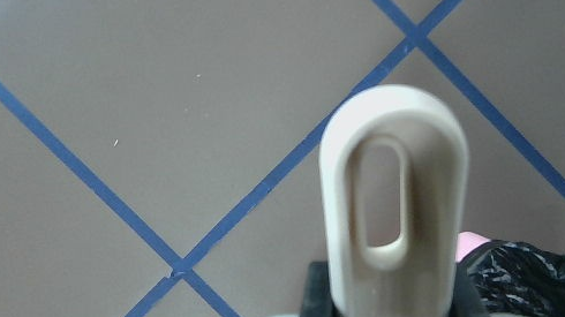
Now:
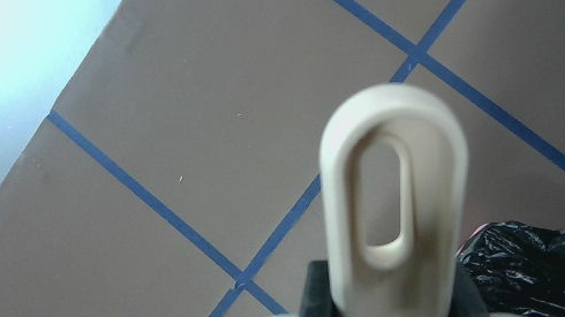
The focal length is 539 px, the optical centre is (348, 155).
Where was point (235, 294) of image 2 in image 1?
[170, 283]
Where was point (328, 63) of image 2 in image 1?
[312, 31]
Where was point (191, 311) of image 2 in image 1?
[114, 299]
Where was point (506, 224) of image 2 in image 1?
[516, 245]
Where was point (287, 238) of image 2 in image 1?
[241, 224]
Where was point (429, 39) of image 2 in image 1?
[431, 22]
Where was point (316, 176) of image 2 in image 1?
[283, 159]
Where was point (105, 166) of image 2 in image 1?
[18, 114]
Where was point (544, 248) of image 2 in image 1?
[555, 276]
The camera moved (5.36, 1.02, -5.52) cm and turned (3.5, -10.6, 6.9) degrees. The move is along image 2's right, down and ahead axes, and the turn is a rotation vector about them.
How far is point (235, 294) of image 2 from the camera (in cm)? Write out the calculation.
Same point in image 1: (170, 283)
Lens distortion: small
Without the rotation = (170, 283) rotated by (-3.5, 10.6, -6.9) degrees = (291, 327)
Disparity in x = 291 − 235 = 56 px
Pixels from centre = 291 − 348 = -57 px
Depth = (focal length × move right − pixels from centre × move ahead) ÷ disparity = (539 × 5.36 − (-57) × (-5.52)) ÷ 56 = (2889.04 − 314.64) ÷ 56 = 2574.4 ÷ 56 = 46.0 cm
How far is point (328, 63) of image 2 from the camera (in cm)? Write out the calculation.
Same point in image 1: (312, 31)
Lens distortion: small
Without the rotation = (312, 31) rotated by (-3.5, 10.6, -6.9) degrees = (399, 64)
Disparity in x = 399 − 328 = 71 px
Pixels from centre = 399 − 348 = 51 px
Depth = (focal length × move right − pixels from centre × move ahead) ÷ disparity = (539 × 5.36 − 51 × (-5.52)) ÷ 71 = (2889.04 − (-281.52)) ÷ 71 = 3170.56 ÷ 71 = 44.7 cm
